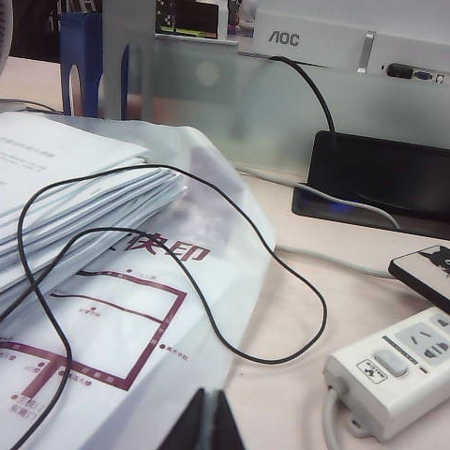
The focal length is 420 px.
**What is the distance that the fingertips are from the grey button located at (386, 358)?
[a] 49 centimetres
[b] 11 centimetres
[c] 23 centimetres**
[c]

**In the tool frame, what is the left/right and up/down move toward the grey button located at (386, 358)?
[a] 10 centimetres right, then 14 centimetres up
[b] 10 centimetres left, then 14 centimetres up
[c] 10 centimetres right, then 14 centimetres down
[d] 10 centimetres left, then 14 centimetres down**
[c]

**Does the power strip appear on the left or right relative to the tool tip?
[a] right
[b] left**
[a]

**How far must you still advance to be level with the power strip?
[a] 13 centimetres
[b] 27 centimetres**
[a]

